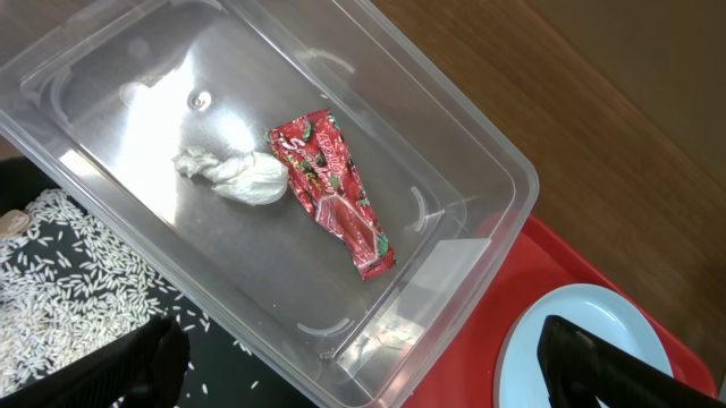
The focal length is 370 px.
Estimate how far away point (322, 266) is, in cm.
28.2
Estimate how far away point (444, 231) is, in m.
0.310
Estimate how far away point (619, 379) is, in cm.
6.6
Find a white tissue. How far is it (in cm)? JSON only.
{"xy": [247, 177], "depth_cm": 24.5}
